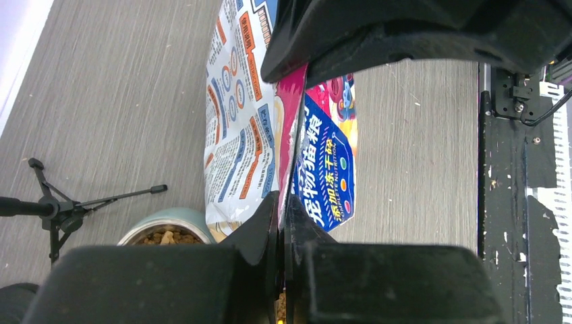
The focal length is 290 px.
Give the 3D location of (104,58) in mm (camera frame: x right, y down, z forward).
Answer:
(-285, -164, 455)

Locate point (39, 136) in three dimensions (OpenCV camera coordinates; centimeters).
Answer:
(-36.3, -3.8, 42.5)

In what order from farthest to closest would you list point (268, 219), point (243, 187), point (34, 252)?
point (34, 252) > point (243, 187) > point (268, 219)

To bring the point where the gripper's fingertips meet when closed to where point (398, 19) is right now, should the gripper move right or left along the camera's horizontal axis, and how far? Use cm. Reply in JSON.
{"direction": "right", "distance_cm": 3.3}

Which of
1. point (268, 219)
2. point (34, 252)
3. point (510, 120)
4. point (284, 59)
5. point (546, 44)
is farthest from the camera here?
point (510, 120)

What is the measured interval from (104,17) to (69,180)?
0.886ft

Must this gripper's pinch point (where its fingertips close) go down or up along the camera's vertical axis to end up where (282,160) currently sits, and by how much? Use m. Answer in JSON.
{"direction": "up", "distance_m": 0.019}

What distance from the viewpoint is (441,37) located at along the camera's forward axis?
0.077m

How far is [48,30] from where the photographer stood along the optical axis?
18.23 inches

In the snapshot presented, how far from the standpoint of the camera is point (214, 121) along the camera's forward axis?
0.311m

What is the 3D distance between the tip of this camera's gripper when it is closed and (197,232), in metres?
0.237

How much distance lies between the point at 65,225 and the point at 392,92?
1.562ft

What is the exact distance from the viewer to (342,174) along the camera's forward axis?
0.862 ft

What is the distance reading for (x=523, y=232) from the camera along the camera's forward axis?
411mm

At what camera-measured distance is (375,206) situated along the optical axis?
41.6 cm

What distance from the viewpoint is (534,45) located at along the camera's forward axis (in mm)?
65

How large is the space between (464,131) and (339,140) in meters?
0.291

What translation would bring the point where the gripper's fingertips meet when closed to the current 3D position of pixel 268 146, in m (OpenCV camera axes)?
(-0.008, -0.029, 0.045)

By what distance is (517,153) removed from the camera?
436mm

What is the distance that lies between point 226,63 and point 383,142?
271 mm

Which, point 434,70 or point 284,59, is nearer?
point 284,59

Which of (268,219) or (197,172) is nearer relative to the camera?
(268,219)

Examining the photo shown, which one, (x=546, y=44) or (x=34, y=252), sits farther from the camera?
(x=34, y=252)

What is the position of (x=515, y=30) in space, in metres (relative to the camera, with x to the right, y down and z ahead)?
(0.049, -0.029, 0.062)

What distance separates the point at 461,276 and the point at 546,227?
52.5cm

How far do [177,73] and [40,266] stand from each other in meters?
0.327

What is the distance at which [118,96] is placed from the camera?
1.450 ft
